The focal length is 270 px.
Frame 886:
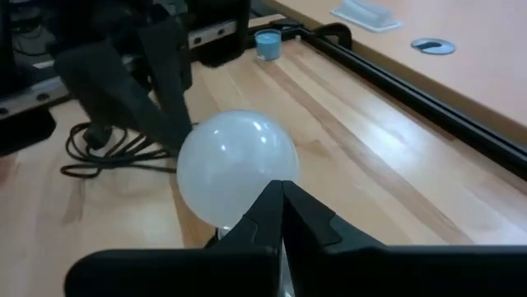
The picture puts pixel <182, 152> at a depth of 14 cm.
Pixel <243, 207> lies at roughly 13 cm from the camera.
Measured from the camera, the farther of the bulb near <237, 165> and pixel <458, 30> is pixel <458, 30>.
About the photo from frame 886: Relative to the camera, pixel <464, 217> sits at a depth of 25 cm.
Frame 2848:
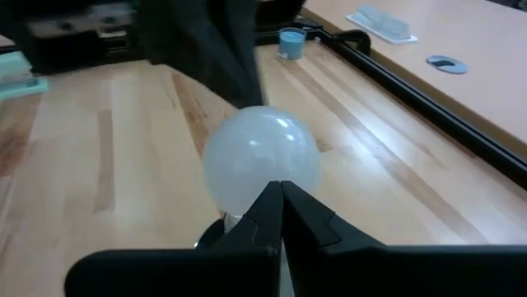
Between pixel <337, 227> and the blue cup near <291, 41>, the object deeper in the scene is the blue cup near <291, 41>.
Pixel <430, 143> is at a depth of 36 cm.
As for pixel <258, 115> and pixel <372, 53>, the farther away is pixel <372, 53>.
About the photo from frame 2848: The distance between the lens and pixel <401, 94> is 43 cm.
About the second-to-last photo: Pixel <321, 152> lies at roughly 32 cm from the camera.
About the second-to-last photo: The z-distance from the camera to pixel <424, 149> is 31 cm.
